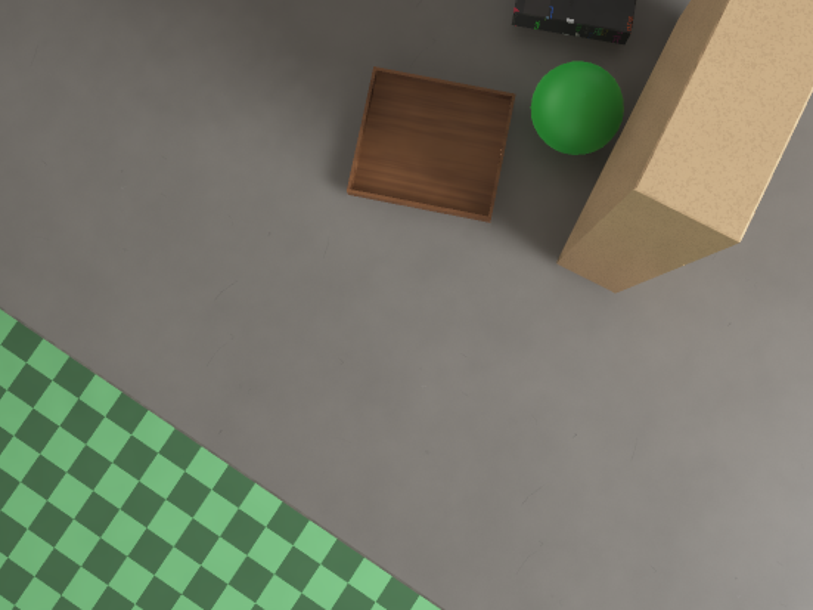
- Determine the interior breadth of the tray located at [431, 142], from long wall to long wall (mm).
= 79
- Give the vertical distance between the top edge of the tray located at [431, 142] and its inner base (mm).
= 8
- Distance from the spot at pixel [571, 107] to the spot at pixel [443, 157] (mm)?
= 94
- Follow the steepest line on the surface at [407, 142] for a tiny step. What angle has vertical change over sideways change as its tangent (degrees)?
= 0
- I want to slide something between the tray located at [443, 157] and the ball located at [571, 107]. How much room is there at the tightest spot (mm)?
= 14
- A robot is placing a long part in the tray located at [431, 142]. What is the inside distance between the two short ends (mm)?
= 88
